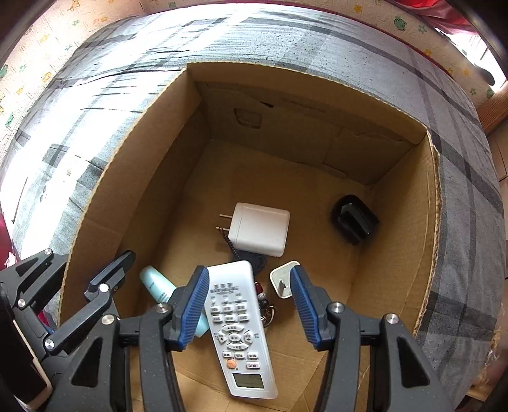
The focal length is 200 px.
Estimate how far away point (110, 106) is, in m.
0.282
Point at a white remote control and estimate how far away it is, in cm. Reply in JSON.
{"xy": [231, 306], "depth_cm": 14.5}
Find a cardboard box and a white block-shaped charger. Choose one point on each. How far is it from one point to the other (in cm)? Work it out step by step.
Cardboard box: at (230, 133), depth ≈ 21.2 cm
White block-shaped charger: at (258, 229), depth ≈ 16.8 cm
Difference in the image plane ≈ 11.3 cm
Depth difference = 21.2 - 16.8 = 4.4 cm
Straight-line distance = √(difference in the image plane² + depth difference²) = √(11.3² + 4.4²) = 12.1 cm
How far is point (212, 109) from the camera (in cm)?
17.9
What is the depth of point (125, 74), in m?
0.317
